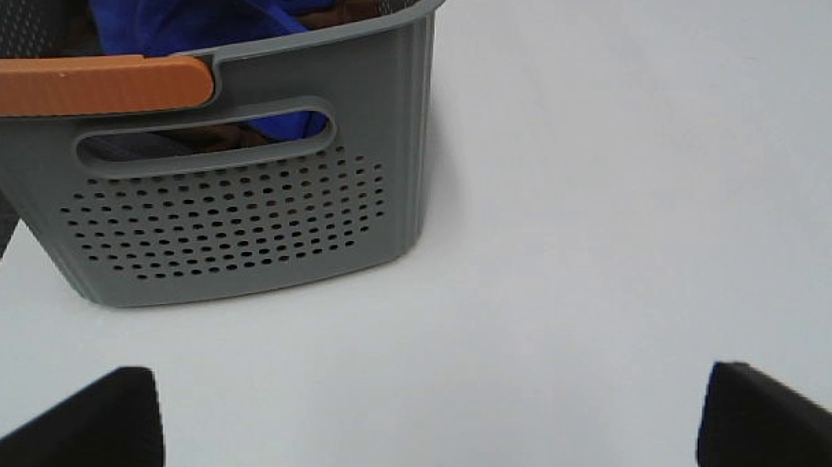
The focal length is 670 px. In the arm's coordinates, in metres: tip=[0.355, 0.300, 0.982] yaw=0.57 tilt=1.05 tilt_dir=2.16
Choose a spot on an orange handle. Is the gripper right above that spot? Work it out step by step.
Orange handle: at (103, 84)
Going straight down, the gripper lands: below the image
Offset right in the image ≈ -0.138 m
Offset up in the image ≈ 0.178 m
Image right, in the arm's axes = (cos(yaw), sin(yaw)) = (cos(0.57), sin(0.57)) = (0.842, 0.540)
Image up, in the arm's axes = (-sin(yaw), cos(yaw)) = (-0.540, 0.842)
Move = offset right × image right + offset up × image up = -0.138 × (0.842, 0.540) + 0.178 × (-0.540, 0.842) = (-0.212, 0.075) m
New position = tip + move = (0.355, 0.300) + (-0.212, 0.075) = (0.143, 0.375) m
Distance to move = √((-0.212)² + 0.075²) = 0.225 m
Lined up (within 0.02 m)? 0.225 ≥ 0.02, so no
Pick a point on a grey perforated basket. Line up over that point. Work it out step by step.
Grey perforated basket: at (259, 218)
Going straight down, the gripper lands: below the image
Offset right in the image ≈ -0.098 m
Offset up in the image ≈ 0.198 m
Image right, in the arm's axes = (cos(yaw), sin(yaw)) = (cos(0.57), sin(0.57)) = (0.842, 0.540)
Image up, in the arm's axes = (-sin(yaw), cos(yaw)) = (-0.540, 0.842)
Move = offset right × image right + offset up × image up = -0.098 × (0.842, 0.540) + 0.198 × (-0.540, 0.842) = (-0.189, 0.114) m
New position = tip + move = (0.355, 0.300) + (-0.189, 0.114) = (0.166, 0.414) m
Distance to move = √((-0.189)² + 0.114²) = 0.221 m
Already lined up (within 0.02 m)? 0.221 ≥ 0.02, so no
